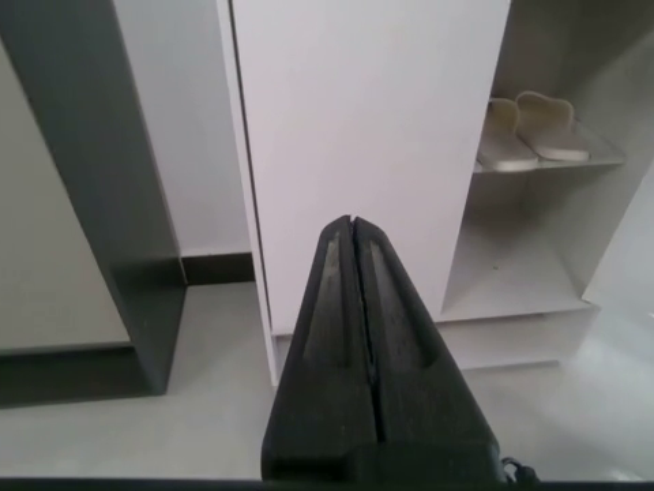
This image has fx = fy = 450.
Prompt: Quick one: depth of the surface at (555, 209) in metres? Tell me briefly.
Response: Maybe 0.700 meters.

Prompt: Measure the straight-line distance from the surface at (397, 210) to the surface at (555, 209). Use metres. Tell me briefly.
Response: Around 0.352 meters.

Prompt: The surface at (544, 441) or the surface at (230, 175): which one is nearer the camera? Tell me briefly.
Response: It looks like the surface at (544, 441) is nearer.

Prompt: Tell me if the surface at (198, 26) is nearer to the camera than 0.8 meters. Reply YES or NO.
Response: YES.

